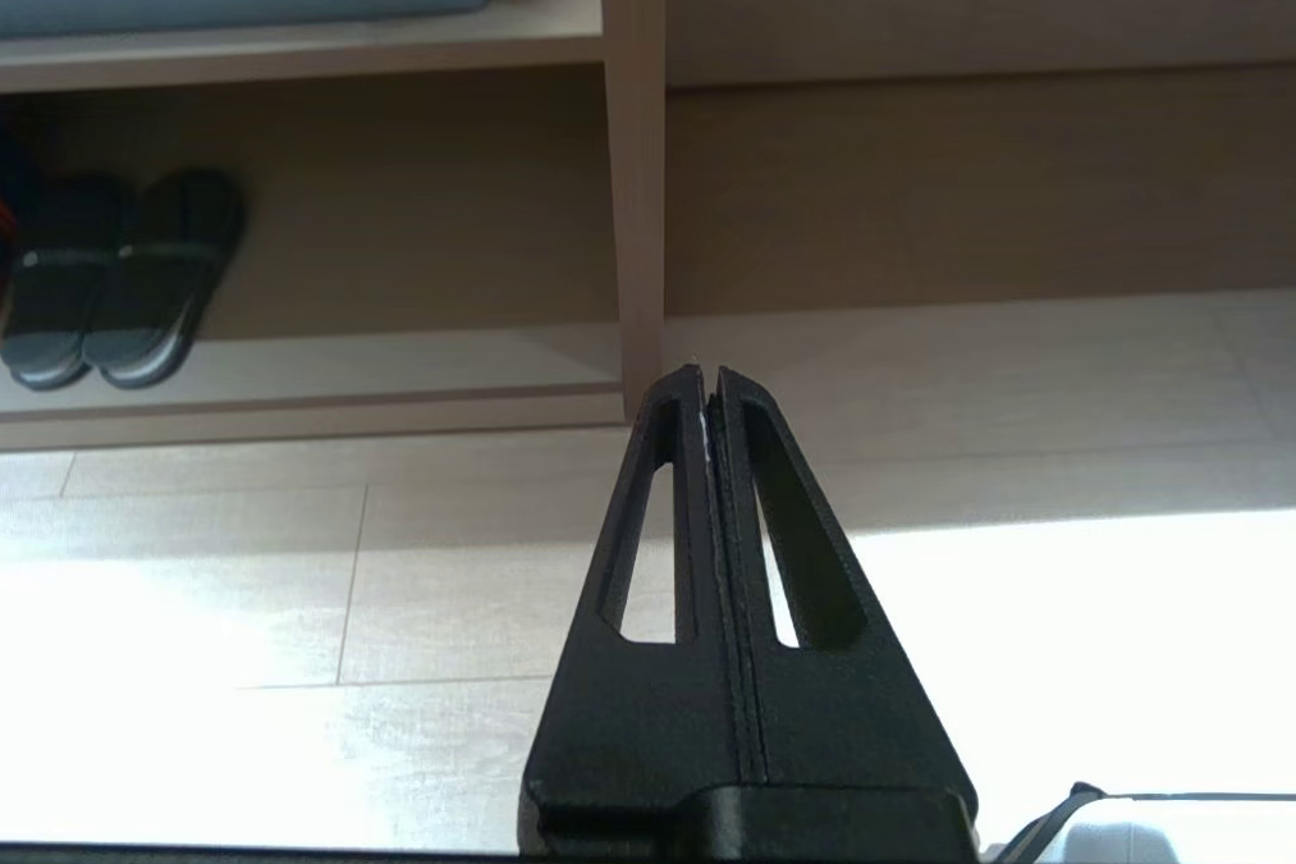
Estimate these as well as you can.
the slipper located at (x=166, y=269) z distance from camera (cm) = 83.1
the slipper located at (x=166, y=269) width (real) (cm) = 10.0
